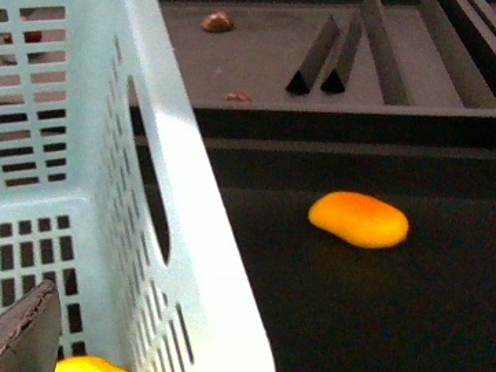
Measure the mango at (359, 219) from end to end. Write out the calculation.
True span ~ 12.1 cm
Edge pixels: (315, 200), (406, 239)
Span in pixels = sqrt((406 - 315)**2 + (239 - 200)**2) = 99 px
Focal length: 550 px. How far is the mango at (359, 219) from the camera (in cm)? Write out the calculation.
Distance = focal length * true span / span in pixels = 550 * 12.1 / 99 = 67.2 cm
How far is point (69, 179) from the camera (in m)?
0.414
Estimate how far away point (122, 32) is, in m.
0.288
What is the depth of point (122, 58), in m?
0.288
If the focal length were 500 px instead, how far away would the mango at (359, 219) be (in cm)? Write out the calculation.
Distance = focal length * true span / span in pixels = 500 * 12.1 / 99 = 61.1 cm
